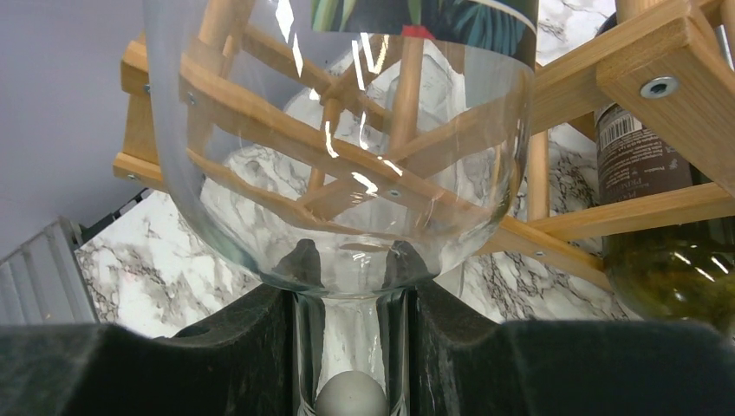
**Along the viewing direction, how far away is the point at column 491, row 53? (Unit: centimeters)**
8.5 cm

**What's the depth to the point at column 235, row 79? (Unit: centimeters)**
7.7 cm

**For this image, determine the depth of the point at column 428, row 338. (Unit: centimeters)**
7.0 cm

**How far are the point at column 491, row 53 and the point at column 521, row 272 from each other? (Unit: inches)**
9.8 in

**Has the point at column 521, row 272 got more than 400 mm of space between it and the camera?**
nope

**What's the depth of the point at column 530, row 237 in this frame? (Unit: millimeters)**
203 mm

